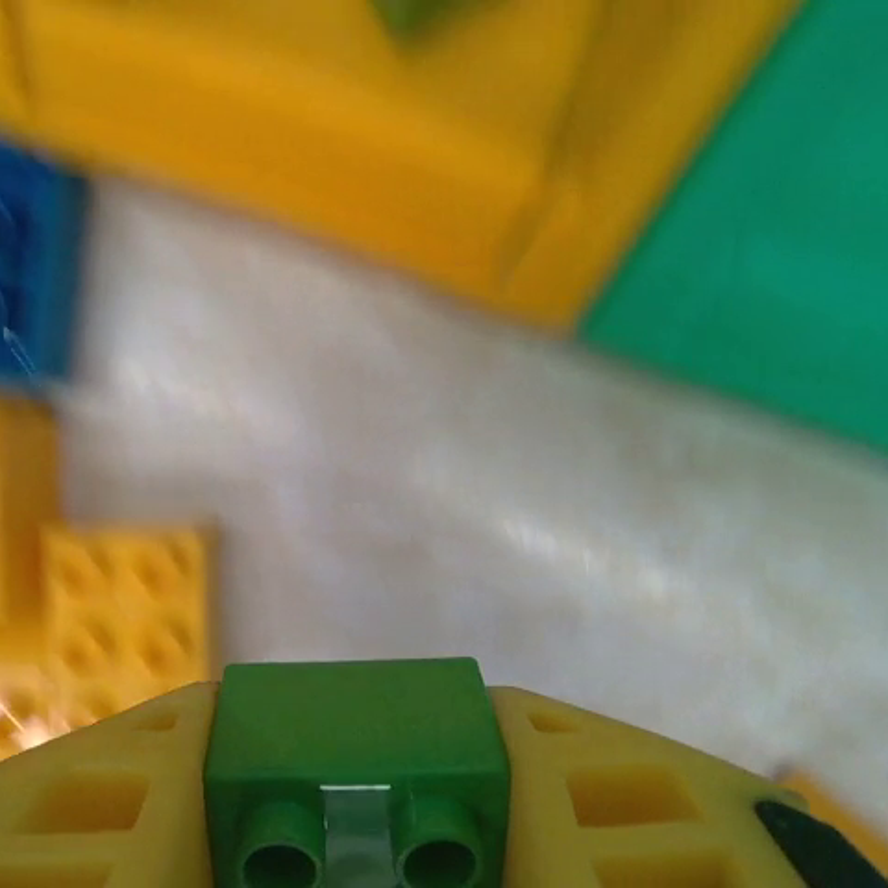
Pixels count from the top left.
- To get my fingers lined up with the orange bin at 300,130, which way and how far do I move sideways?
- left 0.6 cm
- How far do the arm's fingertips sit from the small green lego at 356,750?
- 2.0 cm
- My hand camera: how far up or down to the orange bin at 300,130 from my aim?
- up 6.8 cm
